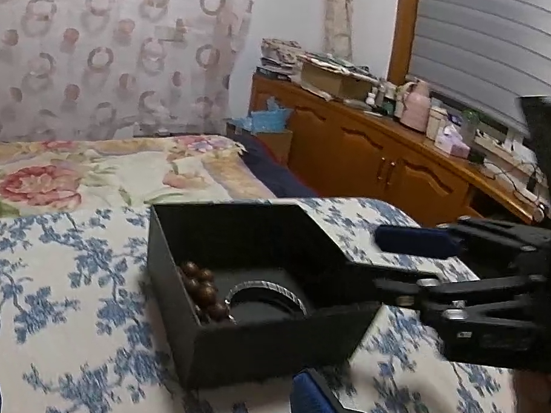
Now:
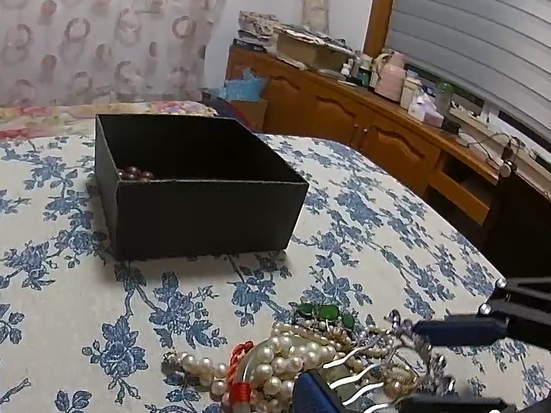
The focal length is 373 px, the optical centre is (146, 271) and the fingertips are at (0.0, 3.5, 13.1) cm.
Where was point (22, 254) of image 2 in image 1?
[79, 383]
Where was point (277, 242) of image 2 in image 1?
[342, 354]
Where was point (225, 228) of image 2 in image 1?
[297, 354]
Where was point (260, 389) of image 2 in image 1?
out of view
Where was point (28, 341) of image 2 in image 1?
out of view
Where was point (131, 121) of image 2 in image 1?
[191, 213]
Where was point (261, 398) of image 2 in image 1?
out of view
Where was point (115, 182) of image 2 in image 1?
[191, 321]
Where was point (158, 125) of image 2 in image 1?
[217, 216]
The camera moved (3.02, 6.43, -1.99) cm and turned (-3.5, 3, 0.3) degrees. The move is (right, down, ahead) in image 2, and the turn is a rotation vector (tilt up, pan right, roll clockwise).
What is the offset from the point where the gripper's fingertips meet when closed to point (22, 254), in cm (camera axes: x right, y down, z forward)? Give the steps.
Same point in image 1: (79, 383)
Lens distortion: small
Corrected for the turn = (79, 383) rotated by (3.5, -3, -0.3) degrees = (60, 360)
Shift in y = 360 - 254 = 106 px
Pixels from centre = 360 - 271 = 89 px
Depth = (focal length · move down - pixels from centre · move ahead) / shift = (373 · 6.43 - 89 · (-1.99)) / 106 = (2398.39 - (-177.11)) / 106 = 2575.5 / 106 = 24.3 cm
Right of the camera ≈ -8.4 cm
Down from the camera ≈ -1.2 cm
From the fingertips = (right, down, depth) - fingertips = (-8.4, -1.2, 24.3) - (0.0, 3.5, 13.1) = (-8.4, -4.7, 11.2) cm
Between the fingers? no
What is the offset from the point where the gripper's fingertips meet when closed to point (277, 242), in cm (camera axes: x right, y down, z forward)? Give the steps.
Same point in image 1: (342, 354)
Lens distortion: too large to triangulate
Estimated depth ≈ 25.5 cm
Right of the camera ≈ 9.3 cm
Down from the camera ≈ -2.1 cm
From the fingertips = (right, down, depth) - fingertips = (9.3, -2.1, 25.5) - (0.0, 3.5, 13.1) = (9.3, -5.6, 12.4) cm
Between the fingers? no
